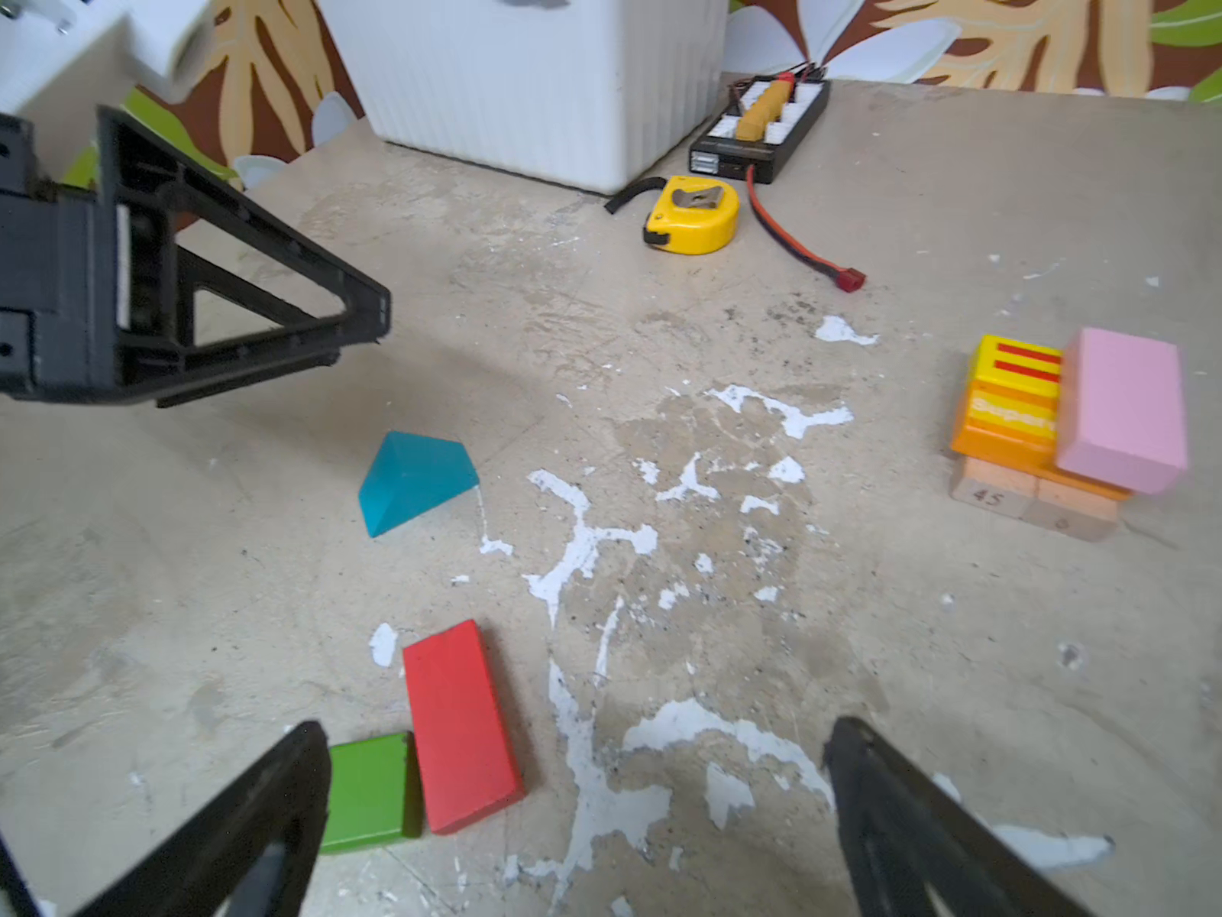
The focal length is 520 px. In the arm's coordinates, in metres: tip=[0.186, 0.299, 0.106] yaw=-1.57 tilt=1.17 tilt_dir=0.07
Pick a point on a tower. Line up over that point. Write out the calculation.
Tower: at (1067, 429)
Where the gripper would land: (615, 825)
Gap right in the image ≈ 0.175 m
Gap up in the image ≈ 0.106 m
Image right, in the arm's axes = (cos(yaw), sin(yaw)) = (cos(-1.57), sin(-1.57)) = (0.001, -1.000)
Image up, in the arm's axes = (-sin(yaw), cos(yaw)) = (1.000, 0.001)
Move = gap right * image right + gap up * image up = 0.175 * (0.001, -1.000) + 0.106 * (1.000, 0.001) = (0.106, -0.175) m
Goal = tip + move = (0.186, 0.299) + (0.106, -0.175) = (0.292, 0.124) m
Distance to move = sqrt(0.106^2 + (-0.175)^2) = 0.205 m
Lined up to begin with (within 0.02 m)? 0.205 >= 0.02, so no
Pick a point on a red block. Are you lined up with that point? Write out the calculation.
Red block: at (460, 727)
Where the gripper would land: (615, 825)
Gap right in the image ≈ -0.051 m
Gap up in the image ≈ 0.026 m
Image right, in the arm's axes = (cos(yaw), sin(yaw)) = (cos(-1.57), sin(-1.57)) = (0.001, -1.000)
Image up, in the arm's axes = (-sin(yaw), cos(yaw)) = (1.000, 0.001)
Move = gap right * image right + gap up * image up = -0.051 * (0.001, -1.000) + 0.026 * (1.000, 0.001) = (0.026, 0.051) m
Goal = tip + move = (0.186, 0.299) + (0.026, 0.051) = (0.212, 0.350) m
Distance to move = sqrt(0.026^2 + 0.051^2) = 0.057 m
Lined up (within 0.02 m)? 0.057 >= 0.02, so no
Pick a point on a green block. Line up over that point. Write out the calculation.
Green block: at (368, 793)
Where the gripper would land: (615, 825)
Gap right in the image ≈ -0.080 m
Gap up in the image ≈ 0.008 m
Image right, in the arm's axes = (cos(yaw), sin(yaw)) = (cos(-1.57), sin(-1.57)) = (0.001, -1.000)
Image up, in the arm's axes = (-sin(yaw), cos(yaw)) = (1.000, 0.001)
Move = gap right * image right + gap up * image up = -0.080 * (0.001, -1.000) + 0.008 * (1.000, 0.001) = (0.008, 0.080) m
Goal = tip + move = (0.186, 0.299) + (0.008, 0.080) = (0.194, 0.379) m
Distance to move = sqrt(0.008^2 + 0.080^2) = 0.080 m
Lined up to begin with (within 0.02 m)? 0.080 >= 0.02, so no
